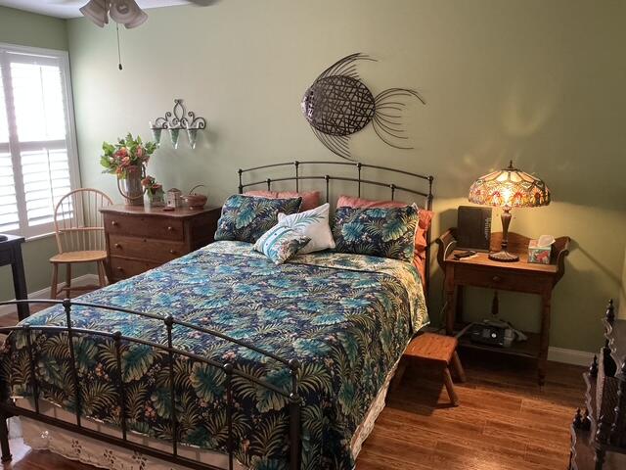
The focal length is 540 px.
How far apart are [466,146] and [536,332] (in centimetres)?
132

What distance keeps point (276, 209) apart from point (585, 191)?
6.51ft

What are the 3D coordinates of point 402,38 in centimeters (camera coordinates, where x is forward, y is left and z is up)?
(358, -60, 131)

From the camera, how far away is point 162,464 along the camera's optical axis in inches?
86.7

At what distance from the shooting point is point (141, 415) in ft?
7.03

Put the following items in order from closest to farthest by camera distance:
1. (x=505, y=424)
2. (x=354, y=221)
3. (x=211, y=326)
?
(x=211, y=326), (x=505, y=424), (x=354, y=221)

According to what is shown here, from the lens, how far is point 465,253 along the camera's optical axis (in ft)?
11.2

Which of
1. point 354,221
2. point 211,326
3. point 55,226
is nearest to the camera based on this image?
point 211,326

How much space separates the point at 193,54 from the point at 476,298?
2.87m

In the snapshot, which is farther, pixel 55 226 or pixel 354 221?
pixel 55 226

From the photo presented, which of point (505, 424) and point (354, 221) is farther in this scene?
point (354, 221)

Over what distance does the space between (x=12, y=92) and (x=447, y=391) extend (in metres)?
3.95

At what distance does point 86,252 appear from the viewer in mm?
4559

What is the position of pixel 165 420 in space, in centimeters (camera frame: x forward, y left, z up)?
(210, 57, -72)

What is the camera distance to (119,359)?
2.14m

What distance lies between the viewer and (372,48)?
368cm

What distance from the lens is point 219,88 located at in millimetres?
4254

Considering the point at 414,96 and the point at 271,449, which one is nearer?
the point at 271,449

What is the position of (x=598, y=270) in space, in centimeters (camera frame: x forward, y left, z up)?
(336, -178, -22)

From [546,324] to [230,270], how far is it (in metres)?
1.87

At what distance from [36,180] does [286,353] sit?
11.4 ft

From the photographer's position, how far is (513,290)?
3.22 m

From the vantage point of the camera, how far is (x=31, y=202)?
4531mm
